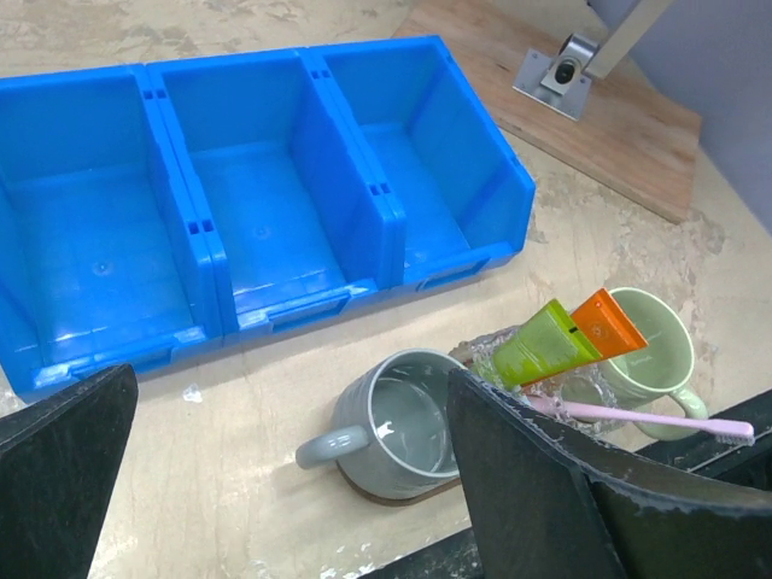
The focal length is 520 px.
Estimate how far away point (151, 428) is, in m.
0.42
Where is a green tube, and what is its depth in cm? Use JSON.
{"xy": [545, 343], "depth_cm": 35.3}
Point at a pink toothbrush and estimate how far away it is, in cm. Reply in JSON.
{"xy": [642, 419], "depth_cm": 36.6}
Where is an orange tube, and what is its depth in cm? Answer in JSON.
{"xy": [608, 323], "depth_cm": 34.9}
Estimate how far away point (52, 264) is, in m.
0.46
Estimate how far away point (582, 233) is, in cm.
61.6
